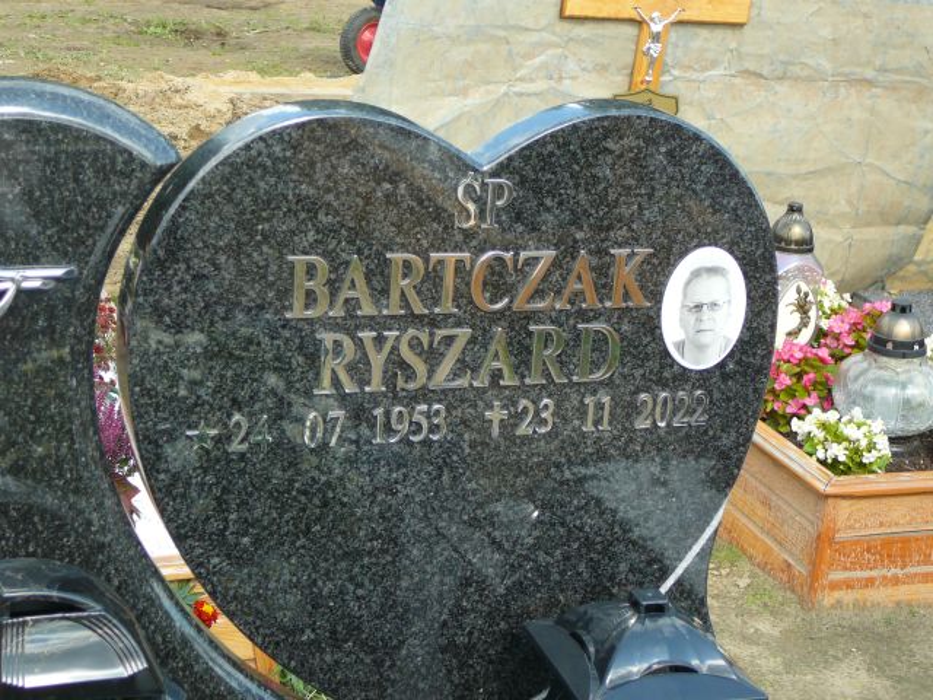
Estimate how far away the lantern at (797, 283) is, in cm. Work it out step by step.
Edge pixels: (796, 201), (801, 343)
Actual span ≈ 29.4 cm
Span in the image = √((801 − 796)² + (343 − 201)²) = 142 px
Focal length ≈ 1910 px
Depth = focal length × actual span / span in the image = 1910 × 29.4 / 142 = 395.5 cm
